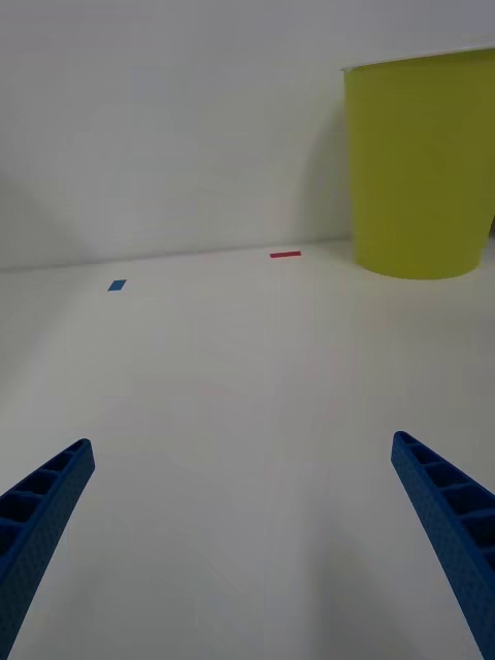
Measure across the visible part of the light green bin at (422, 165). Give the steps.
Actual span ≈ 22.9 cm
Edge pixels: (419, 58), (419, 278)
Span in pixels = 278 − 58 = 220 px
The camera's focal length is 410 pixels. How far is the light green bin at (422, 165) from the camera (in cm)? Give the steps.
Depth = focal length × actual span / span in pixels = 410 × 22.9 / 220 = 42.7 cm
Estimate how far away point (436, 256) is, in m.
0.47
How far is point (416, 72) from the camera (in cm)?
37.3
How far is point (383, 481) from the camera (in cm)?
24.3
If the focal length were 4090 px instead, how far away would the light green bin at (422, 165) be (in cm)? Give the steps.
Depth = focal length × actual span / span in pixels = 4090 × 22.9 / 220 = 425.7 cm
